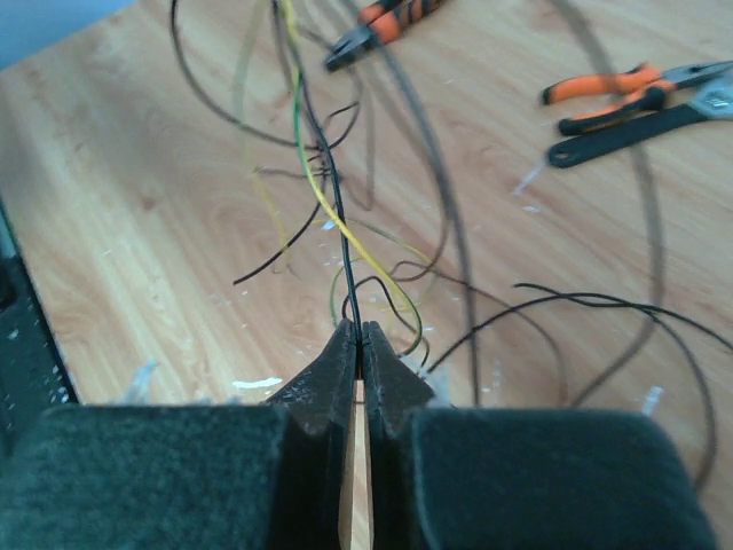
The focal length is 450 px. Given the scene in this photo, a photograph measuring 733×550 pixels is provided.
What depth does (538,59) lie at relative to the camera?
0.427 metres

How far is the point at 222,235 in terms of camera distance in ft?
1.232

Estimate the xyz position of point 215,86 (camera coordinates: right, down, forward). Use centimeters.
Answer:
(-15.9, -20.0, 47.6)

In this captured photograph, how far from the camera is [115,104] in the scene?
48.6 cm

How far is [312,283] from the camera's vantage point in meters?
0.341

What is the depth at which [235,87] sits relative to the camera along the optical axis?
0.470m

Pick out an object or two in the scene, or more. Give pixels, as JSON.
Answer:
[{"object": "wires", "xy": [344, 227]}]

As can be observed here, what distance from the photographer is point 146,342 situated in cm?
33.6

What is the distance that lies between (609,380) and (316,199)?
0.837ft

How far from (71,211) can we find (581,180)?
0.452m

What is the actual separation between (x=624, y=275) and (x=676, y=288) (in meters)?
0.032

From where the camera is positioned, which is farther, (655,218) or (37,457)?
(655,218)

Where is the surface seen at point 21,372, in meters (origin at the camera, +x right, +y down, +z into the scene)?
(-0.264, 0.078, 0.340)

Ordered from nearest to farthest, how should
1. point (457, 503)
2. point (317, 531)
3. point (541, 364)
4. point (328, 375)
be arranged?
point (457, 503)
point (317, 531)
point (328, 375)
point (541, 364)

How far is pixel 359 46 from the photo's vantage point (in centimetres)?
45.3

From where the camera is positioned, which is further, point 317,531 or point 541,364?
point 541,364

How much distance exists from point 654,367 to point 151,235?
394 millimetres

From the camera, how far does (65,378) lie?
1.099 feet
